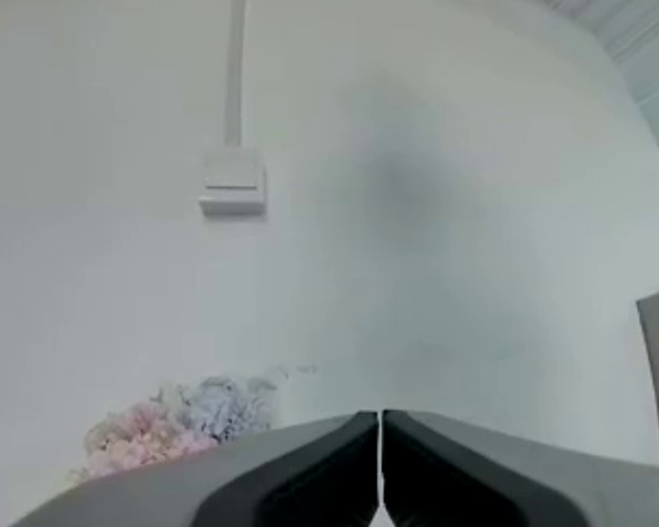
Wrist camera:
the spot at [473, 163] z-depth: 63.3 cm.
the spot at [445, 371] z distance from camera: 48.3 cm.
depth to the spot at [150, 363]: 38.8 cm.
nearer item, the spot at [220, 330] vs the spot at [326, 194]: The spot at [220, 330].
depth of the spot at [547, 202]: 67.4 cm.
the spot at [569, 300] distance to camera: 60.5 cm.
